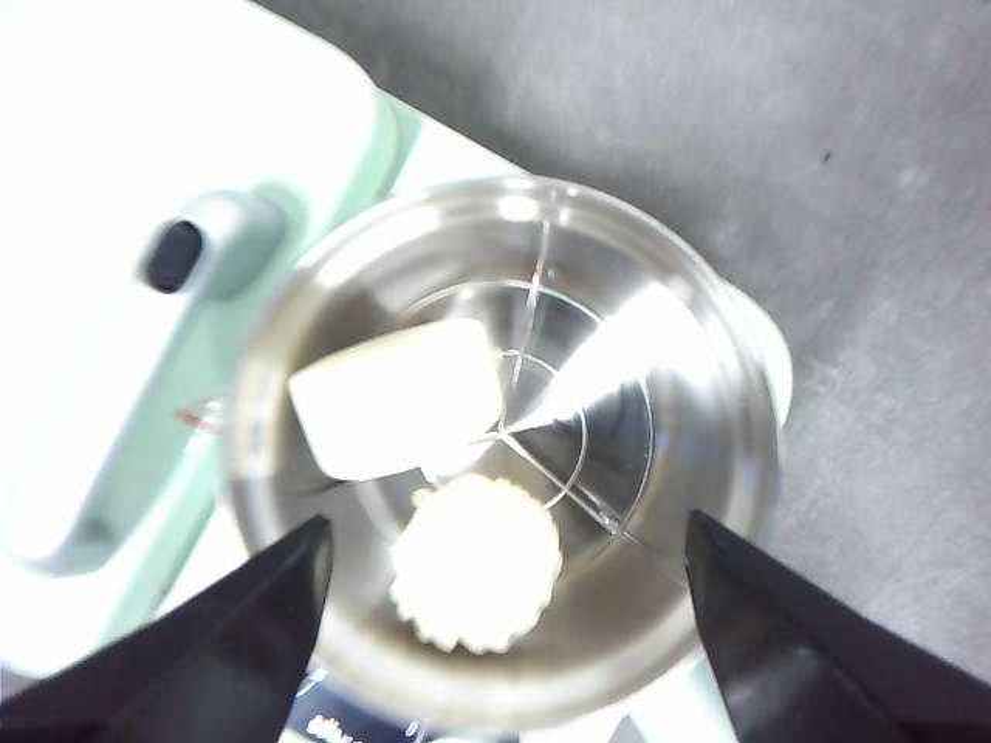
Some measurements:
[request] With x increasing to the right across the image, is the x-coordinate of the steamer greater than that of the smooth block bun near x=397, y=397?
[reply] yes
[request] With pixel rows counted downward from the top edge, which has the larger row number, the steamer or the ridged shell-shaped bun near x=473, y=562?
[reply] the ridged shell-shaped bun
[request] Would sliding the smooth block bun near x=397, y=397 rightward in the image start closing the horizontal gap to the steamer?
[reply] yes
